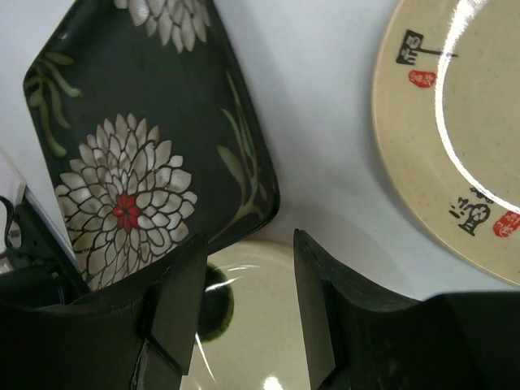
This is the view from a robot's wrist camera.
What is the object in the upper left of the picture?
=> It is a dark, angular dish decorated with flowers and leaves.
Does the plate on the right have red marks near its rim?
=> Yes, there are small red marks near its rim.
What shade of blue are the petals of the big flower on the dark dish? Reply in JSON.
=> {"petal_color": "off-white or grey", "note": "the petals are not blue"}
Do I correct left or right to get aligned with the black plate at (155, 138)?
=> left
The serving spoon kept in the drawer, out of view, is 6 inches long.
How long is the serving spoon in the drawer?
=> 6 inches
